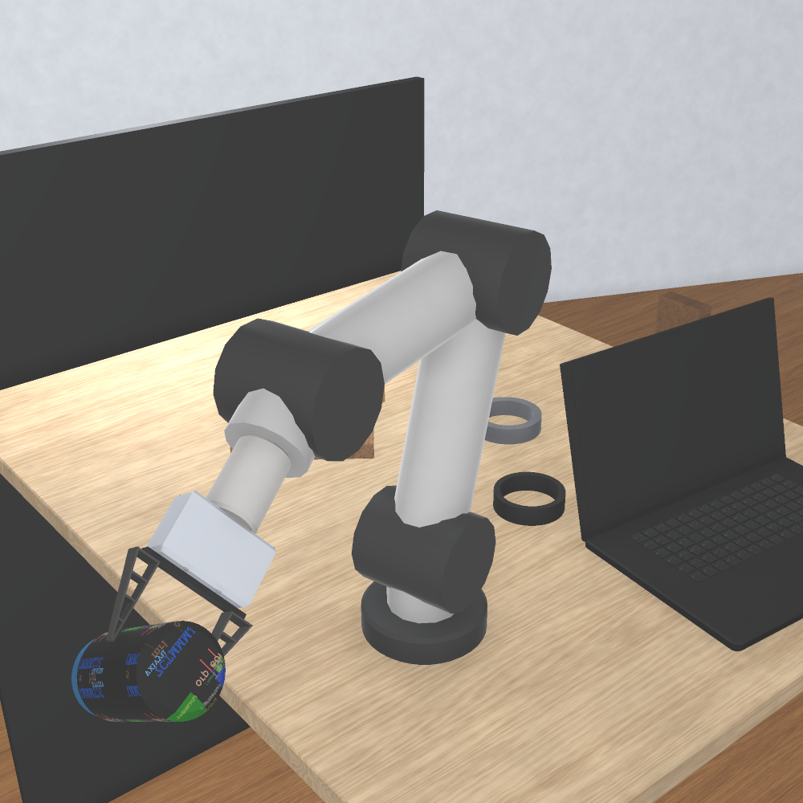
### Answer this for the image: the jar at column 150, row 674 closer to the camera than the spot at pixel column 416, row 286?
Yes.

### Answer this for the image: the spot at pixel column 291, row 220 closer to the camera than the spot at pixel column 646, row 373?
No.

### Answer this for the image: the spot at pixel column 248, row 661 closer to the camera than the laptop at column 693, row 471?
Yes.

### Compute the norm of the vector from the jar at column 150, row 674 to the laptop at column 693, row 471.
2.8 ft.

### Depth reading at the spot at pixel column 699, row 541?
4.5 ft.

### Quick check: how far is the spot at pixel column 416, row 286 from the spot at pixel column 248, row 661?
1.4 ft.

### Give me the depth of the spot at pixel column 673, row 605.
4.2 ft.

### what is distance of the spot at pixel column 577, row 548 to the camera
4.6 ft.

